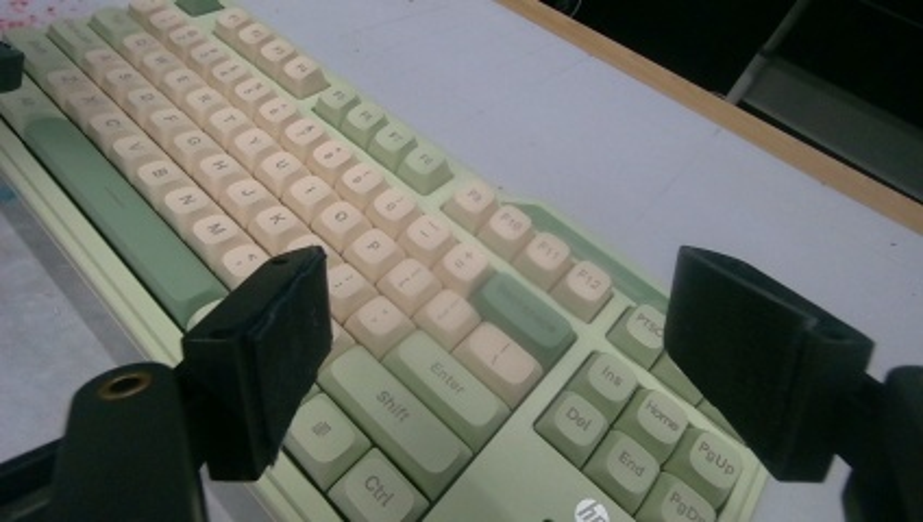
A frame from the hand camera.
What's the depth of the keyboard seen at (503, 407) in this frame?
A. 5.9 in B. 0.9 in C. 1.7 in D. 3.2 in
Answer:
A. 5.9 in
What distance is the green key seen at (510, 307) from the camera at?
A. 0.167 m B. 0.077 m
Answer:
A. 0.167 m
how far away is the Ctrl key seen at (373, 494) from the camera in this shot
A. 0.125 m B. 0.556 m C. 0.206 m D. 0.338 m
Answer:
A. 0.125 m
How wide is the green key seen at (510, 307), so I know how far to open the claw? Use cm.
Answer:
1.7 cm
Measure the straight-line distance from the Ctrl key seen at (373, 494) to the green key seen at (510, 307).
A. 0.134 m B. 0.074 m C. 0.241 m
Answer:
B. 0.074 m
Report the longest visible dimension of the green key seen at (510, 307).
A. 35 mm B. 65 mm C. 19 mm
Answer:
A. 35 mm
